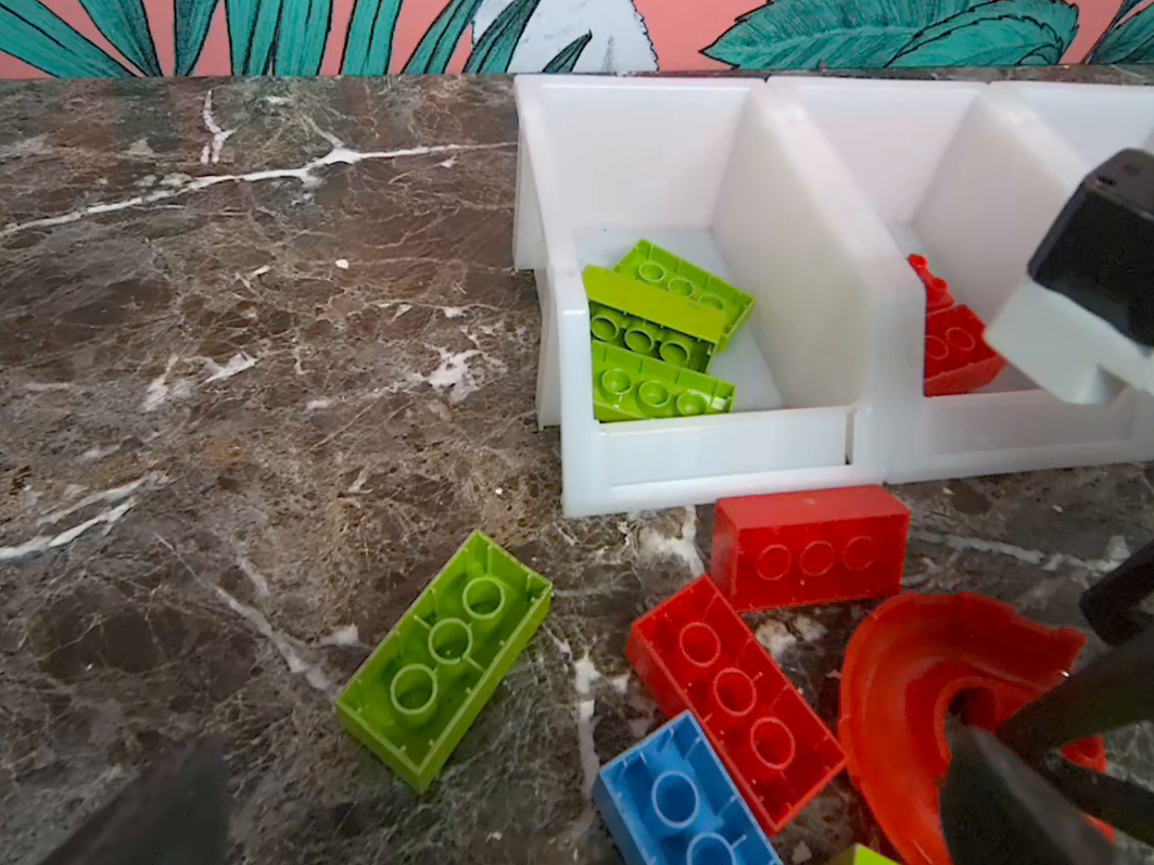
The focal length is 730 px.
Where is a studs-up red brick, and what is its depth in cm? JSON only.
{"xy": [803, 548], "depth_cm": 24.8}
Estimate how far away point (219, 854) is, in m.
0.095
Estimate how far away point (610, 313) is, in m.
0.308
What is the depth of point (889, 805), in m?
0.209
